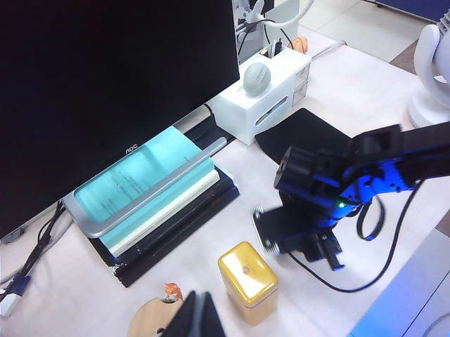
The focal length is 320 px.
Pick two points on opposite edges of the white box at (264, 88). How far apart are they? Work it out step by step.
Physical size: about 25.9 cm
Edge pixels: (226, 130), (299, 52)
Apparent size = sqrt((299 - 226)^2 + (130 - 52)^2) = 107 px
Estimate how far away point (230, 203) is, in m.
0.69
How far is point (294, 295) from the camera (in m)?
0.57
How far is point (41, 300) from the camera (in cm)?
60.6
